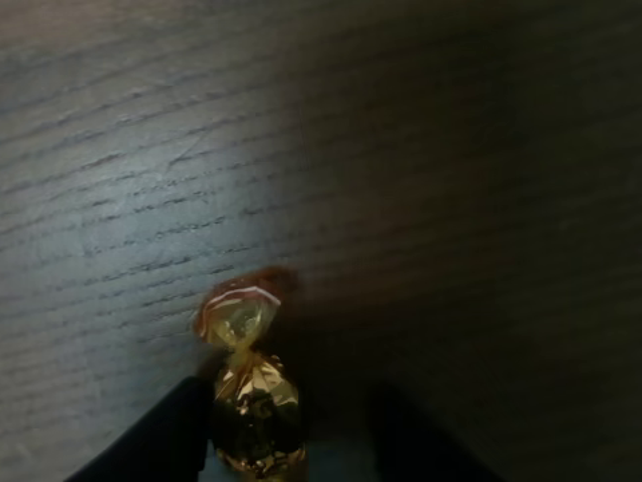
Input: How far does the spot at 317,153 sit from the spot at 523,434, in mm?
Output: 80 mm
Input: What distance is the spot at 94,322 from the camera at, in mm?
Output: 94 mm
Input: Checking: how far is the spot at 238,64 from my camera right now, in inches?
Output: 3.4 in
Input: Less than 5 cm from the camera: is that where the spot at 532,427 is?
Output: nope
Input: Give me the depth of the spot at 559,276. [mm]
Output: 97 mm
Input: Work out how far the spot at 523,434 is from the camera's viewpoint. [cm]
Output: 10.3 cm
